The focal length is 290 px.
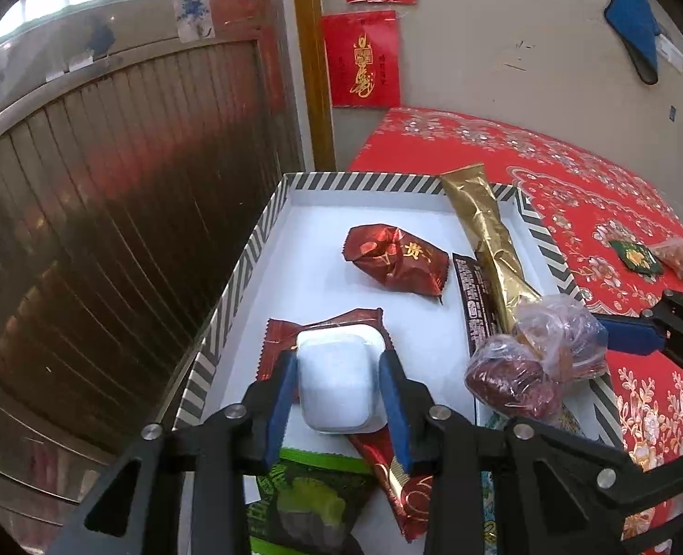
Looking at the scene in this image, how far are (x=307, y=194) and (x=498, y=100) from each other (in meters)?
0.59

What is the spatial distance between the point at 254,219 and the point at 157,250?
24.3cm

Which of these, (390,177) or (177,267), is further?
(177,267)

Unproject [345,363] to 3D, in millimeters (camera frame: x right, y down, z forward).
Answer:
(2, 36, 115)

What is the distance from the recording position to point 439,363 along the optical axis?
0.504 ft

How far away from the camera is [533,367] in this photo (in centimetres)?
9.4

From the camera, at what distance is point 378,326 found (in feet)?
0.48

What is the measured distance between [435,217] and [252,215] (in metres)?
0.38

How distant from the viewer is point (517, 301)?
14.6 centimetres

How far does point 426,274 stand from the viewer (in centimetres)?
17.7

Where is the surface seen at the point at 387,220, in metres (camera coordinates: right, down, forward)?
(0.041, -0.051, 0.248)

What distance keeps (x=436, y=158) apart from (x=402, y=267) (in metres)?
0.25

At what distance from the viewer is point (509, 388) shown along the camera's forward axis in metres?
0.09

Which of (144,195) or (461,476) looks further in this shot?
(144,195)

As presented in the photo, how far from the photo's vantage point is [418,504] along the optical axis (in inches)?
3.43

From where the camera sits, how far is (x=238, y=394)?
0.14 meters

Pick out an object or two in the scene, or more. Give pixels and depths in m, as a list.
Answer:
- white jelly cup (337, 380): 0.112 m
- long gold packet (488, 236): 0.170 m
- red foil packet (395, 260): 0.183 m
- green packet (312, 506): 0.084 m
- dark bar (476, 301): 0.169 m
- striped-rim white box (242, 278): 0.172 m

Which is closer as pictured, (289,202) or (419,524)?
(419,524)
